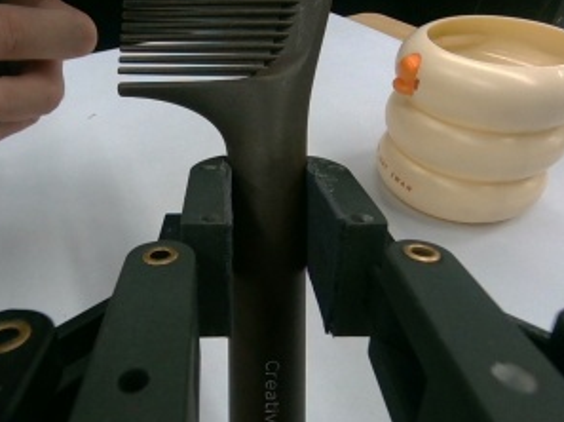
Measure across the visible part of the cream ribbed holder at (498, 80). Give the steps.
Real span ≈ 12.8 cm
Edges: (468, 222), (511, 17)
Apparent span = sqrt((511 - 468)^2 + (222 - 17)^2) = 209 px
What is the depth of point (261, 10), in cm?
9.7
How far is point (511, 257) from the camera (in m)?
0.238
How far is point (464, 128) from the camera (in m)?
0.218
